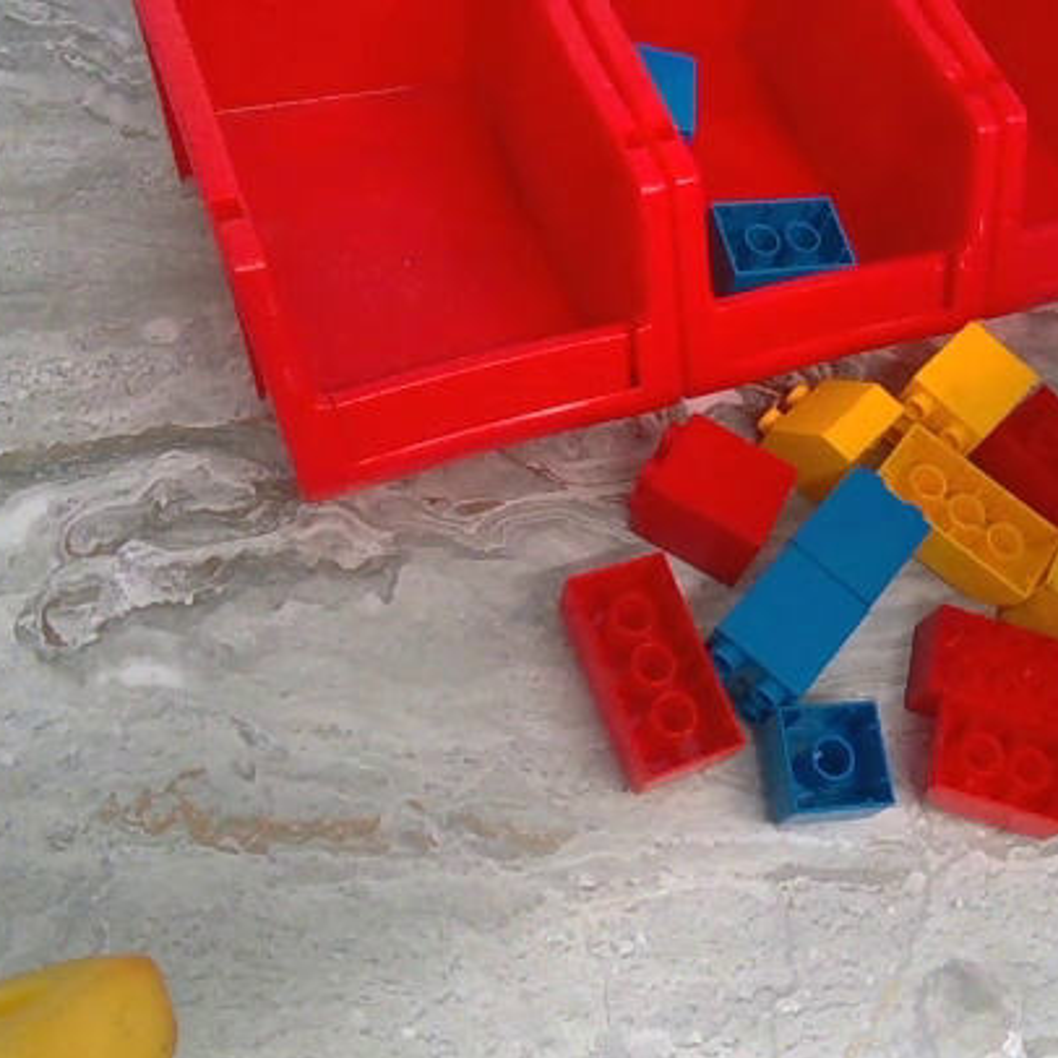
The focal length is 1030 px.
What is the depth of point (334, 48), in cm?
35.3
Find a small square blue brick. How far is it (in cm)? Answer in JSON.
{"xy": [863, 532], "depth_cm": 31.7}
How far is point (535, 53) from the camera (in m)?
0.318
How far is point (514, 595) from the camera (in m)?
0.317
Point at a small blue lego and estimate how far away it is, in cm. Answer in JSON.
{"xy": [684, 79], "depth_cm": 36.7}
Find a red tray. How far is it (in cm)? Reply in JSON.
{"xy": [457, 196], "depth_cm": 36.5}
